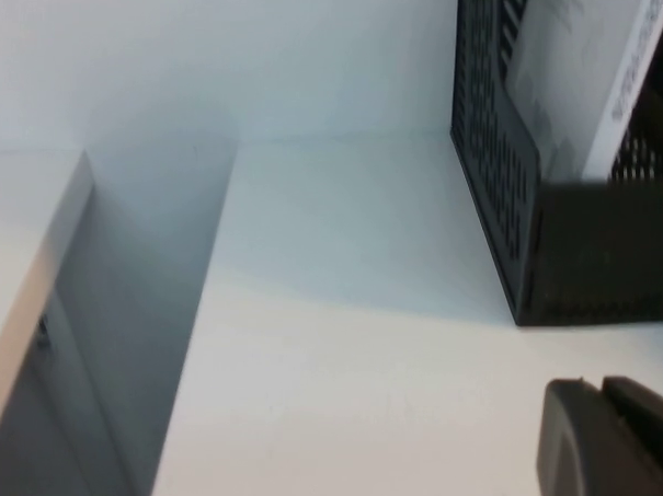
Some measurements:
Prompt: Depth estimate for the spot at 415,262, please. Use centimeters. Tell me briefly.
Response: The z-distance from the camera to the spot at 415,262 is 42.9 cm.

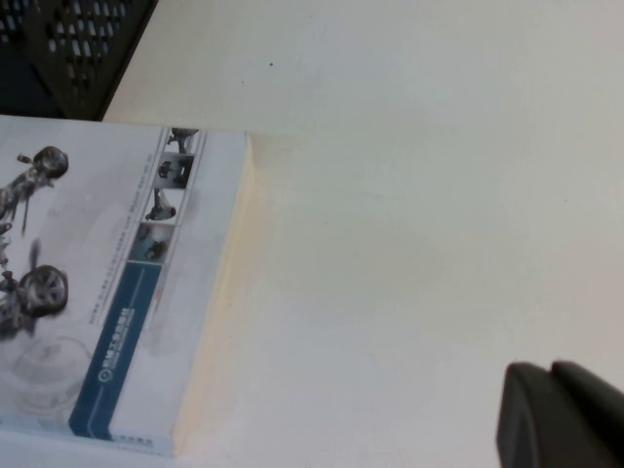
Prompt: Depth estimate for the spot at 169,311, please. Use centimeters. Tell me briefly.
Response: The z-distance from the camera to the spot at 169,311 is 31.8 cm.

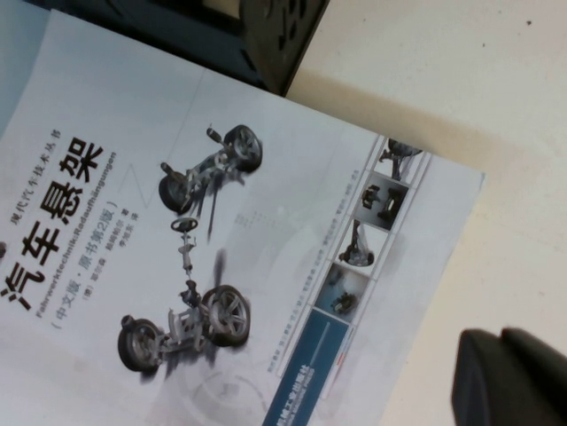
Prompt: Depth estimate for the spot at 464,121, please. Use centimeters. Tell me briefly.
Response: The z-distance from the camera to the spot at 464,121 is 30.6 cm.

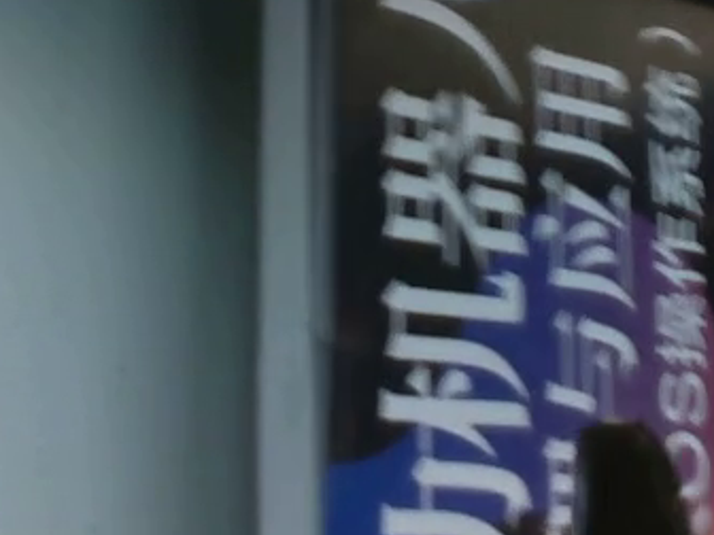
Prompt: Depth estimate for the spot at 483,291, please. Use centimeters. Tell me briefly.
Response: The z-distance from the camera to the spot at 483,291 is 23.3 cm.

